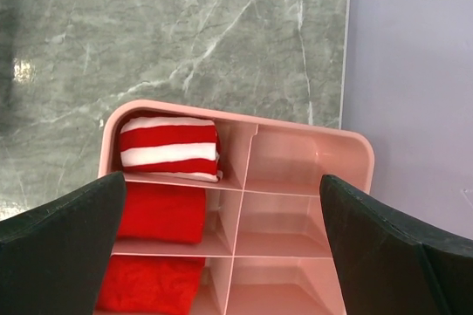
Question: can u tell if the pink tray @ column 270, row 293 is left or right of gripper
Format: JSON
Answer: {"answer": "right"}

Question: In the approach direction, what's the distance between the fingertips and the pink tray (cm)? Format: JSON
Answer: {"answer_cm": 2.3}

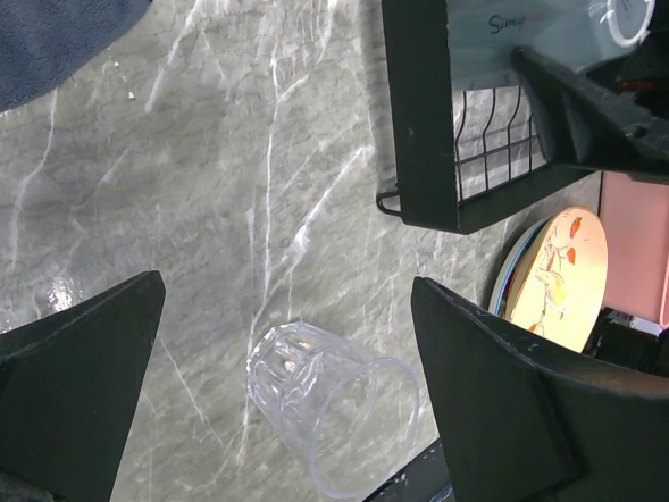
Question: can u tell if the dark blue cloth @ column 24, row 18 is left or right of gripper
Format: JSON
Answer: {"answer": "left"}

Question: In the approach direction, what's the distance between the fingertips and the dark blue cloth (cm)? Format: JSON
Answer: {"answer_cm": 11.6}

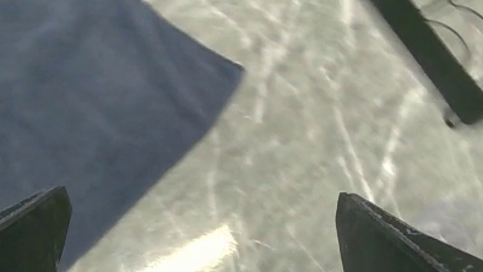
Question: can u tell if the dark blue cloth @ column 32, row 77 is left or right of gripper
Format: JSON
Answer: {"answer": "left"}

Question: In the approach direction, what's the distance between the fingertips and the dark blue cloth (cm)? Format: JSON
Answer: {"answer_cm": 27.4}

